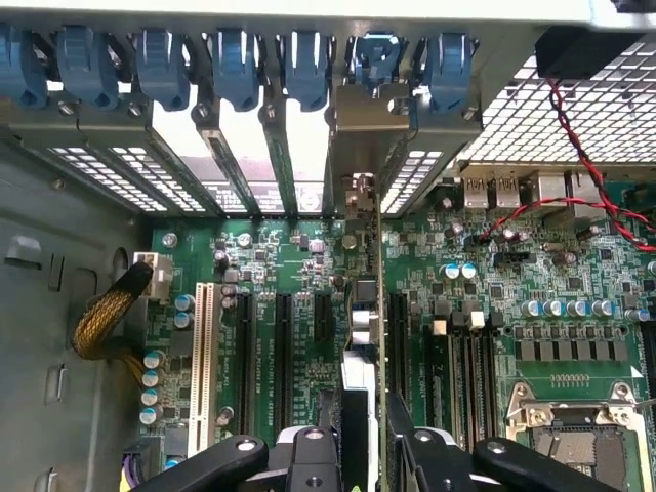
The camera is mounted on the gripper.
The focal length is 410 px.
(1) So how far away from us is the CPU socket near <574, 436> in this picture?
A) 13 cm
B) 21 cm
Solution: B
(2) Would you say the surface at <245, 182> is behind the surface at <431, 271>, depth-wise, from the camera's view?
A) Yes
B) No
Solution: B
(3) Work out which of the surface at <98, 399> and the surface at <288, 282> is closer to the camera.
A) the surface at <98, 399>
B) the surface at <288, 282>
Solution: A
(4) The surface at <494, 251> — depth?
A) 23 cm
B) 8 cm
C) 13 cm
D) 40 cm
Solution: A
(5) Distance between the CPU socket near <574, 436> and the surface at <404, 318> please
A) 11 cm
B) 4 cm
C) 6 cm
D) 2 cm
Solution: A
